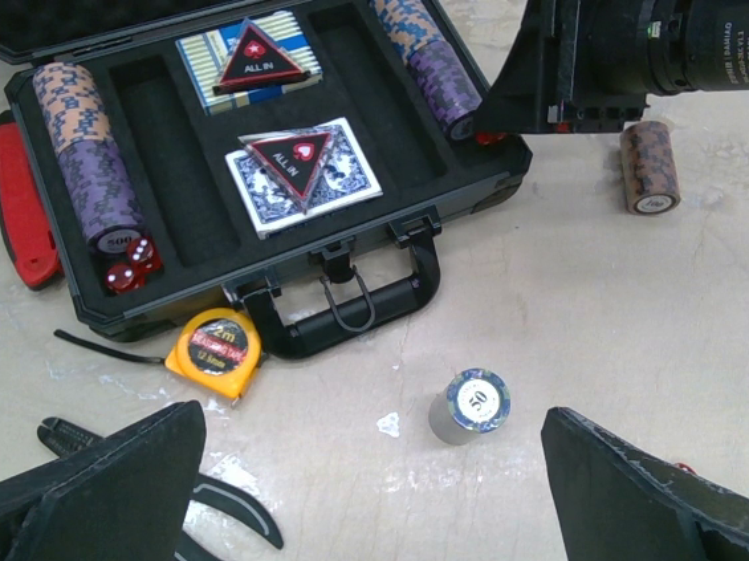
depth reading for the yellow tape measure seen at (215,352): 0.388 meters
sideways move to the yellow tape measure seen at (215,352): left: 0.119 meters
